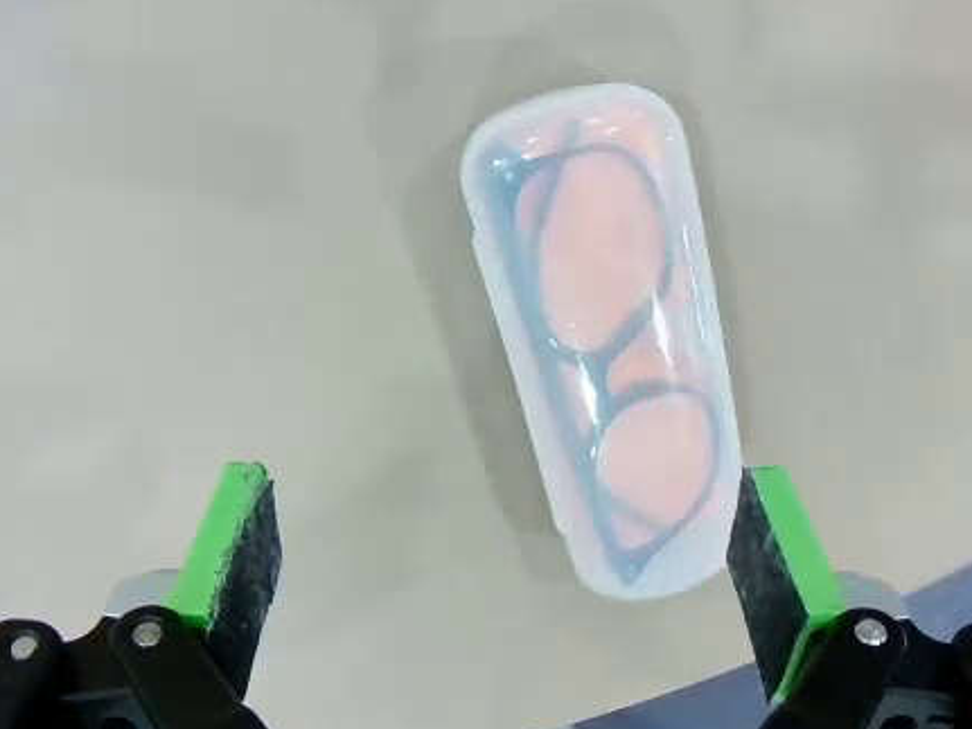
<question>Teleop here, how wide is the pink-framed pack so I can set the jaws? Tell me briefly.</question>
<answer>About 2.6 in, judging by the image.</answer>
